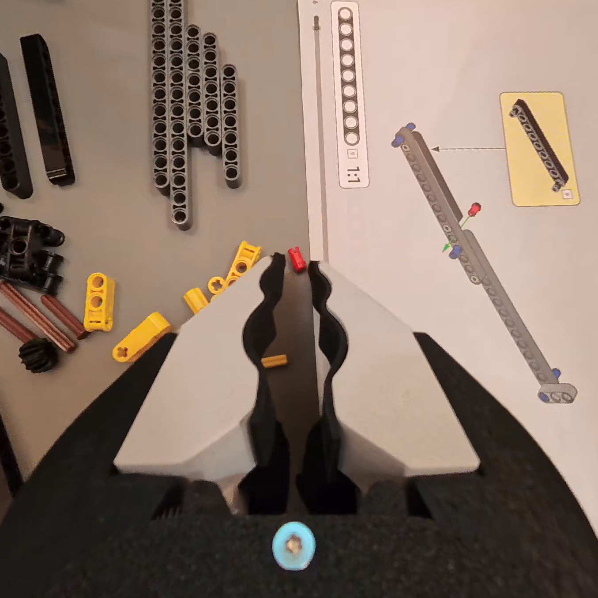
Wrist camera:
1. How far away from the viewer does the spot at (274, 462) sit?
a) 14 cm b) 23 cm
a)
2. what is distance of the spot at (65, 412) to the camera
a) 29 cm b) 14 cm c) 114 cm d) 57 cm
b)
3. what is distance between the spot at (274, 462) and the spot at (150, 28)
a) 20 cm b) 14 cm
a)
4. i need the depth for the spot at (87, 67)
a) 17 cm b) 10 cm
a)
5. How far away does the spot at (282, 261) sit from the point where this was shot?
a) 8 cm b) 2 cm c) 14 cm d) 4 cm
c)
